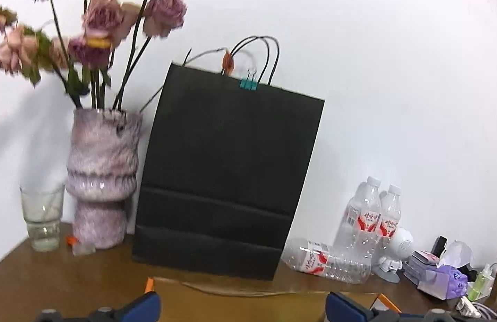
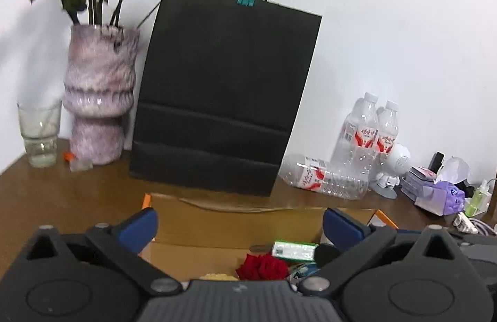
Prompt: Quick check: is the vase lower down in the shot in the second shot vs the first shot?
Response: No.

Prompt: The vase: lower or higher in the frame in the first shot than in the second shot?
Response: Lower.

